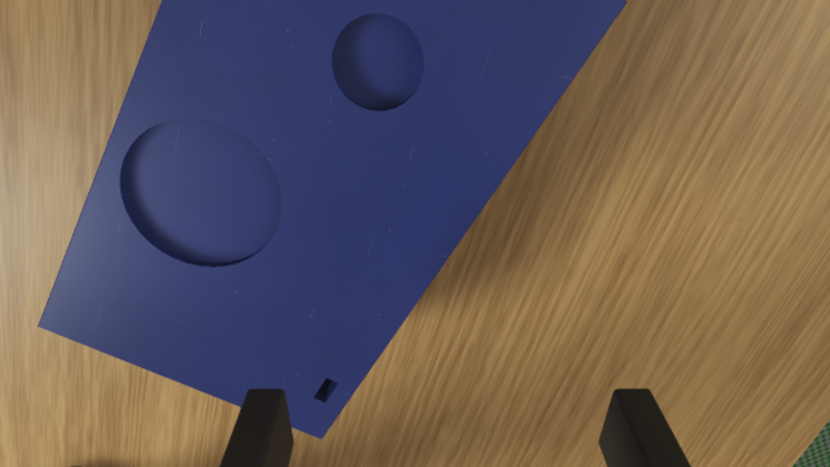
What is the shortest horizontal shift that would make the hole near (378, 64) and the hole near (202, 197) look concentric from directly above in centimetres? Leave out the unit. 6.9
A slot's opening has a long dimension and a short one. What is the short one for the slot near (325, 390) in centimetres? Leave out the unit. 0.5
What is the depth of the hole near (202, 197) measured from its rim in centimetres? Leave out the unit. 0.3
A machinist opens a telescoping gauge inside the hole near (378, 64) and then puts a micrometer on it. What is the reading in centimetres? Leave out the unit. 2.7
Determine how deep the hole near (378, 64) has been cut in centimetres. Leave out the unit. 0.5
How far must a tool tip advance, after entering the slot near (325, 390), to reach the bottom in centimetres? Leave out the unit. 0.9
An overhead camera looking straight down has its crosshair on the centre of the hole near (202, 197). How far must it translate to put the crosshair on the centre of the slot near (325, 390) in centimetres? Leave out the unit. 8.6
